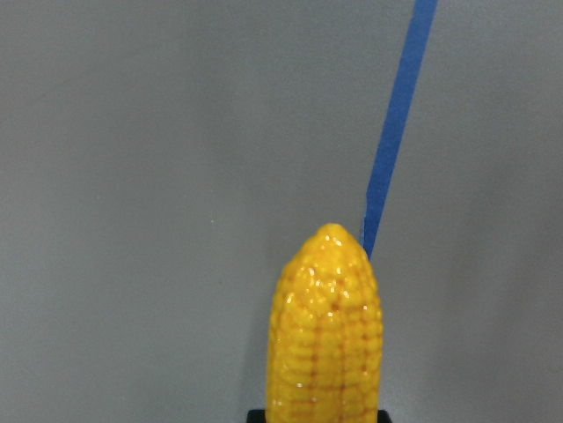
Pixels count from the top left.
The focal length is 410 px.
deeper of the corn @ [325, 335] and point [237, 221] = Point [237, 221].
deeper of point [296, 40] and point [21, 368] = Point [21, 368].
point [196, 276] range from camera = 22.1 centimetres.
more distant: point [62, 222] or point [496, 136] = Point [62, 222].
